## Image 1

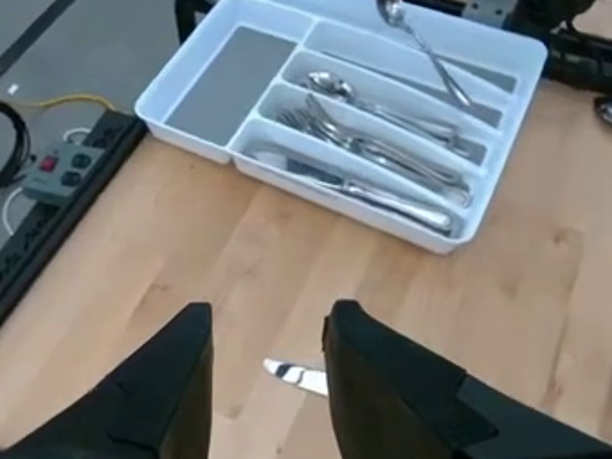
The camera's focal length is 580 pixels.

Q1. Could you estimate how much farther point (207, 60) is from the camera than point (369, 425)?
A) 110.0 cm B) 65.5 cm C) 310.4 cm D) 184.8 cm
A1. B

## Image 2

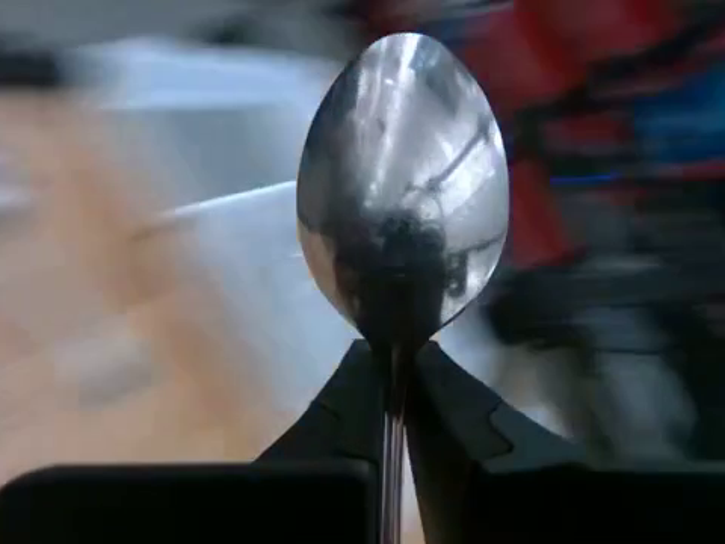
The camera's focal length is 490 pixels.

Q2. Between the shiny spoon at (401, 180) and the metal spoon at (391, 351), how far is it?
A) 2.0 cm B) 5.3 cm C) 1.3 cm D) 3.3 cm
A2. D

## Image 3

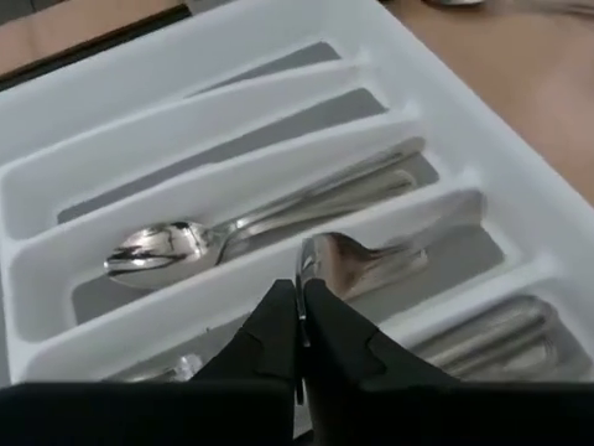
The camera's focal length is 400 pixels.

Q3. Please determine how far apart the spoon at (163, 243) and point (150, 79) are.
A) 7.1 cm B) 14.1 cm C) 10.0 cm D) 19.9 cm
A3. B

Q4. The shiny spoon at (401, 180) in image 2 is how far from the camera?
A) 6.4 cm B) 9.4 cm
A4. B

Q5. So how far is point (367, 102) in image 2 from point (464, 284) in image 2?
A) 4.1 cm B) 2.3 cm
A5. A

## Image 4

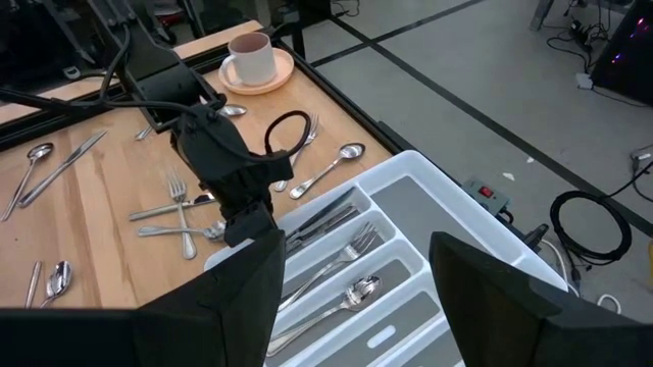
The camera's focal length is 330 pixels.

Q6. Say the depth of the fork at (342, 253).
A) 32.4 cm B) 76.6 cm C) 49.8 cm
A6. C

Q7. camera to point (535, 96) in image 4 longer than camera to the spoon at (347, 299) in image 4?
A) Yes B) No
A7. A

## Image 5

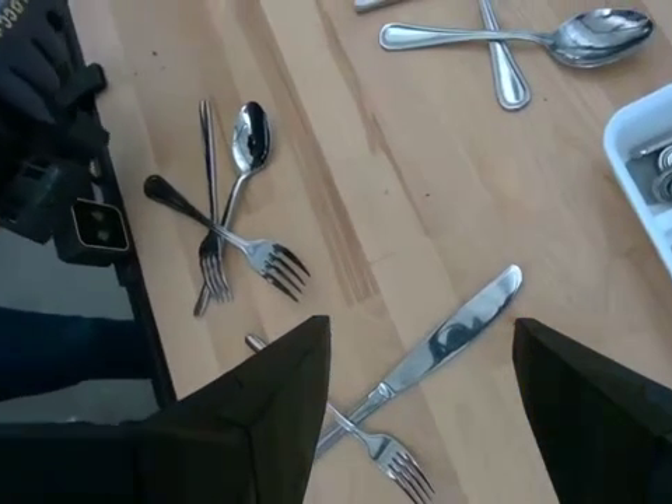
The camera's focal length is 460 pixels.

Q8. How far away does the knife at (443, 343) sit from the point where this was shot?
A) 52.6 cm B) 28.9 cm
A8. B

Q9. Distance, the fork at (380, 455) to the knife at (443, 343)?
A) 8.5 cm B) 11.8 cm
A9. A

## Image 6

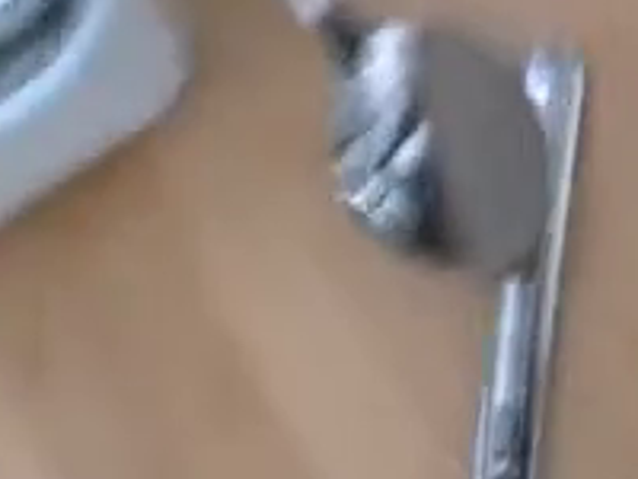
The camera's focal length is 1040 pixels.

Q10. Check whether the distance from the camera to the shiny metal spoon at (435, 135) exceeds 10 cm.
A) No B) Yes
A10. B

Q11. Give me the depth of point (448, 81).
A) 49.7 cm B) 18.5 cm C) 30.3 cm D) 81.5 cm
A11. B

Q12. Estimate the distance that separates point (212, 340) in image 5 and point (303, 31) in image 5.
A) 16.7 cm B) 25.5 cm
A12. B

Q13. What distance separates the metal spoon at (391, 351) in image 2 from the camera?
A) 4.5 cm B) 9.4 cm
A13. B

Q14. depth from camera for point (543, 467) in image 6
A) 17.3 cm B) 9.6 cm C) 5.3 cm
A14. A

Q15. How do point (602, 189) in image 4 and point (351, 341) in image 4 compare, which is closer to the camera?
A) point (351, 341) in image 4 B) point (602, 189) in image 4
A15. A

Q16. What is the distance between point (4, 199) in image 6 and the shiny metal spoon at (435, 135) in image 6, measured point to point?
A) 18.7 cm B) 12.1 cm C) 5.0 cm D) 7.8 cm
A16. D

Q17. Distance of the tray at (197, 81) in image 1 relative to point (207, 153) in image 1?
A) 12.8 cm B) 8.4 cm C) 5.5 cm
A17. A

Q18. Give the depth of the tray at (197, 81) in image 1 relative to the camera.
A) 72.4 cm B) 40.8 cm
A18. A

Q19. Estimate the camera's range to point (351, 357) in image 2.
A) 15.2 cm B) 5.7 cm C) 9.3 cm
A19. C

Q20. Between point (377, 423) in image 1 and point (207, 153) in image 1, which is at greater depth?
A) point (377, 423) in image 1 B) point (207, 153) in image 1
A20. B

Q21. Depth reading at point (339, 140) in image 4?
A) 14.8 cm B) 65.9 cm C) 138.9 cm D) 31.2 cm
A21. B

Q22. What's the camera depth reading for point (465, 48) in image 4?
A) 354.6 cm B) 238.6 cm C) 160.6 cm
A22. B

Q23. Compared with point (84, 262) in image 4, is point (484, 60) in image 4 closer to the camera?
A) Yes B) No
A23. B

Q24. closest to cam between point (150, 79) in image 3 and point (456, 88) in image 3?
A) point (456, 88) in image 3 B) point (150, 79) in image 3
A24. A

